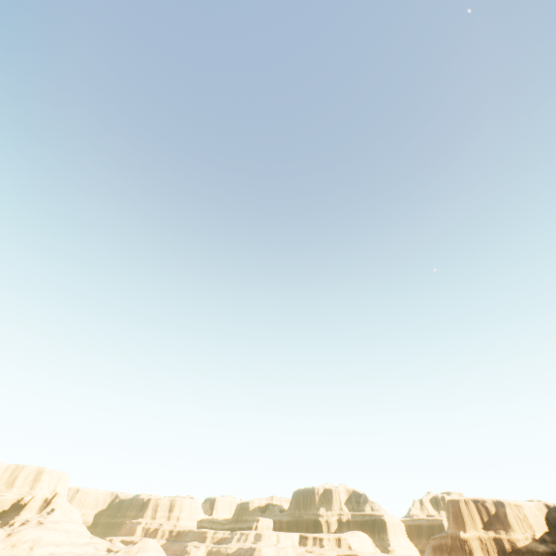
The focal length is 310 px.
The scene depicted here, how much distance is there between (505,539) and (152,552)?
79.3 meters

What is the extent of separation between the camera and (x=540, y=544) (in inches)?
2424

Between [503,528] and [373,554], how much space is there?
1288 inches

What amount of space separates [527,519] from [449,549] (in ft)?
54.6

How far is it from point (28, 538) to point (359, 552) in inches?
3077

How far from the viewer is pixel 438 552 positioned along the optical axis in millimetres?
66061

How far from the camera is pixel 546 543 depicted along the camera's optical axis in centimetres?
6209

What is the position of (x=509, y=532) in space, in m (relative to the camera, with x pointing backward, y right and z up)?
(-64.26, 45.62, -49.79)

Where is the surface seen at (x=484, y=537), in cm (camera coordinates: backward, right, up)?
(-6486, 4110, -5134)

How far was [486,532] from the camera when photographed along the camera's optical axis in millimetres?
65504

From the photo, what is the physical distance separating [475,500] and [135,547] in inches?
3194

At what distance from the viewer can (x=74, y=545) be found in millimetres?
77013

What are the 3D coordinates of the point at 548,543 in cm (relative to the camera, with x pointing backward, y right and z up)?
(-6230, 5142, -5026)

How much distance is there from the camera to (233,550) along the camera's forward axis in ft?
264

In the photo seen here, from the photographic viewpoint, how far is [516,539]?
207ft

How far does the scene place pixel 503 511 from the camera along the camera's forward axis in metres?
67.0

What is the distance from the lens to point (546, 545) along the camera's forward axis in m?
61.7

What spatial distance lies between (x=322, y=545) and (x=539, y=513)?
49.2 meters
